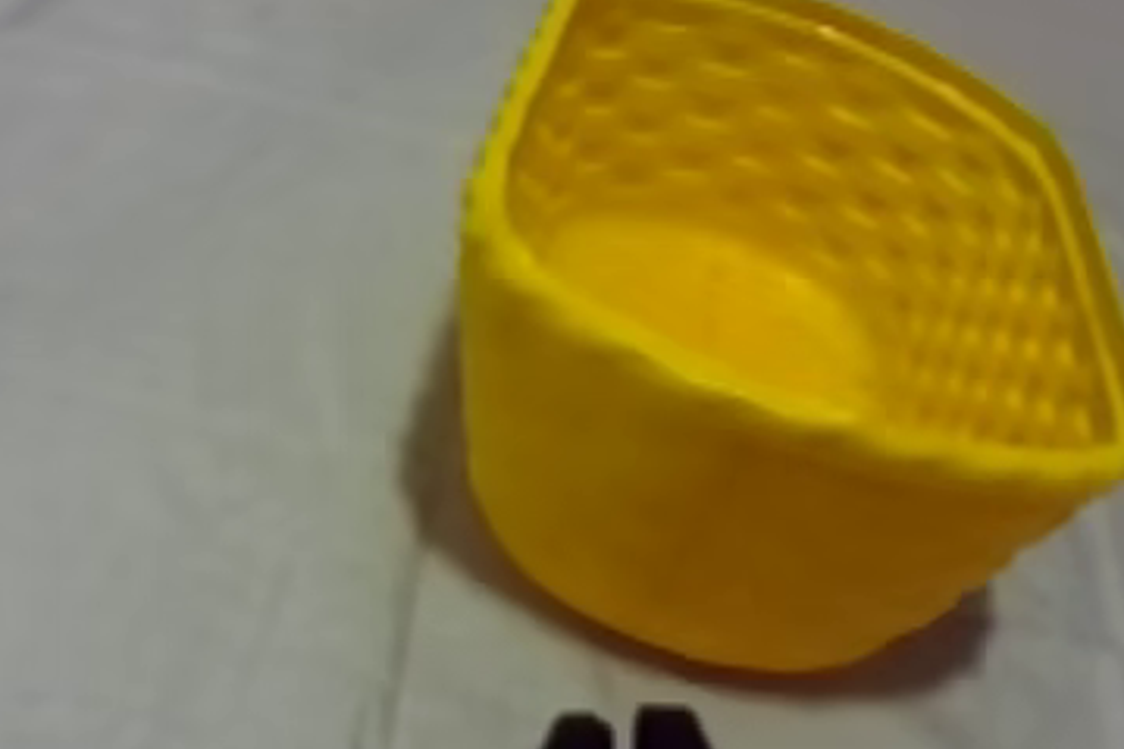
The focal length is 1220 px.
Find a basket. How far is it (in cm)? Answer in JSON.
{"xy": [893, 252], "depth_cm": 43.1}
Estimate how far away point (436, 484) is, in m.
0.341
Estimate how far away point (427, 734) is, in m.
0.288
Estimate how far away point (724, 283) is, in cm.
44.0
